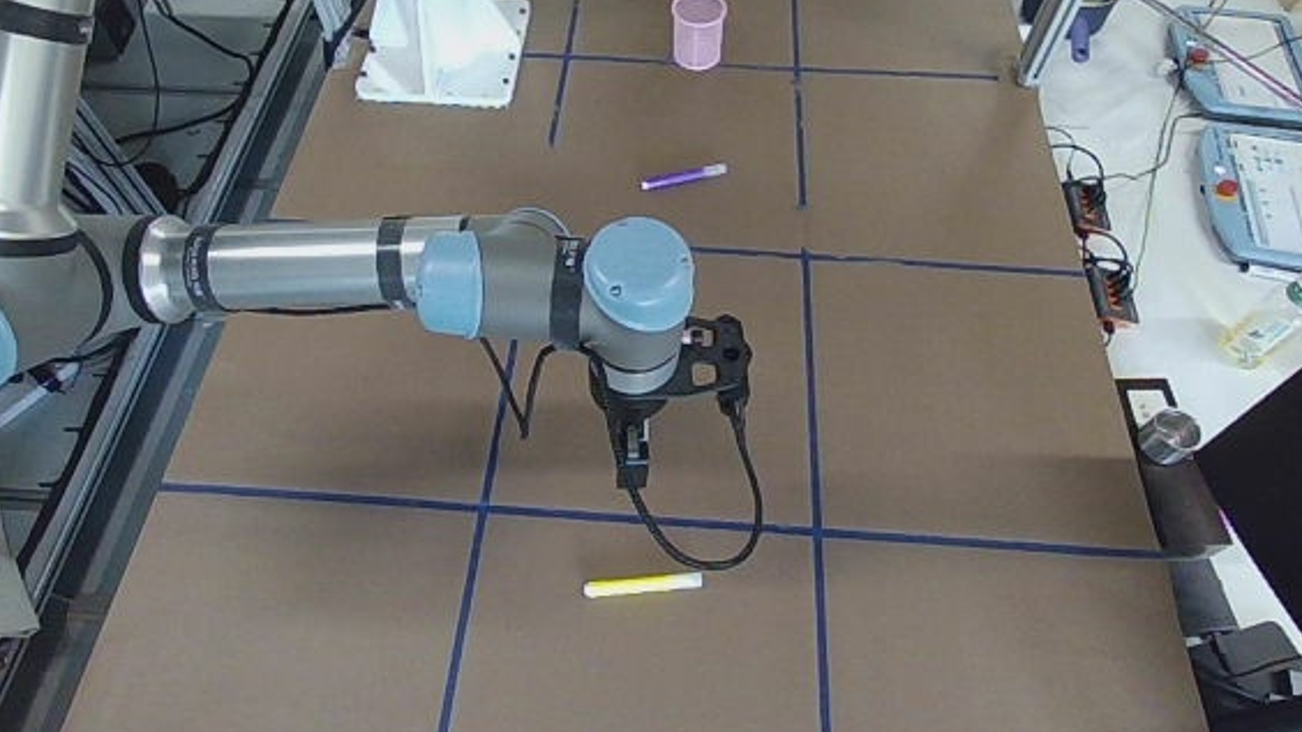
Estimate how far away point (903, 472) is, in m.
1.054
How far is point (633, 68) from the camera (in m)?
1.471
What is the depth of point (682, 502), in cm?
102.9
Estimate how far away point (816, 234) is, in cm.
126.7
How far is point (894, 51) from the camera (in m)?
1.501
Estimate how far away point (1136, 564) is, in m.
0.983
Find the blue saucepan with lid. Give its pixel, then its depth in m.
(1095, 1), 1.624 m
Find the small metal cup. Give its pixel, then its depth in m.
(1169, 437), 1.088 m
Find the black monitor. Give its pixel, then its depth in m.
(1298, 479), 0.857 m
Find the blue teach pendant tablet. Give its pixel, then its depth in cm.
(1229, 63), 154.5 cm
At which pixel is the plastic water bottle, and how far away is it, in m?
(1273, 317), 1.181 m
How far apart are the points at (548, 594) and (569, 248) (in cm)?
53.3
